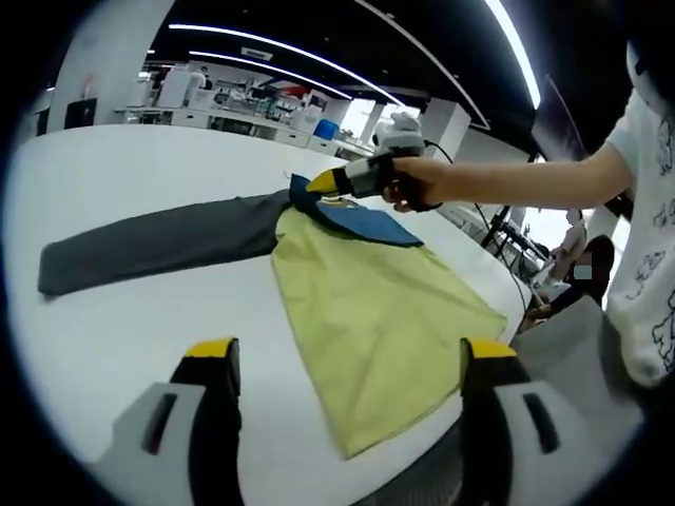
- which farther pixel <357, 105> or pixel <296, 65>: Pixel <357, 105>.
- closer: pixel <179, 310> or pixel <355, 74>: Pixel <179, 310>.
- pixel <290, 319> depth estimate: 0.6 feet.
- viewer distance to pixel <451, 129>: 12.1 feet.
